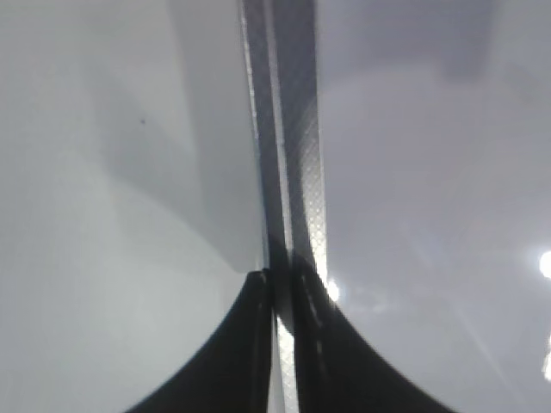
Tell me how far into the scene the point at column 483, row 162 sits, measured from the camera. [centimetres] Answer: The camera is 11.1 centimetres from the point at column 483, row 162.
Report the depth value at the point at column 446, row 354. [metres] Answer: Roughly 0.139 metres from the viewpoint.
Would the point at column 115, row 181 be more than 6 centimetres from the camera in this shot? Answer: Yes
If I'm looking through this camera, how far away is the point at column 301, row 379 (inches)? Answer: Around 3.6 inches.
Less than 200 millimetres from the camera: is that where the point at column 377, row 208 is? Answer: Yes
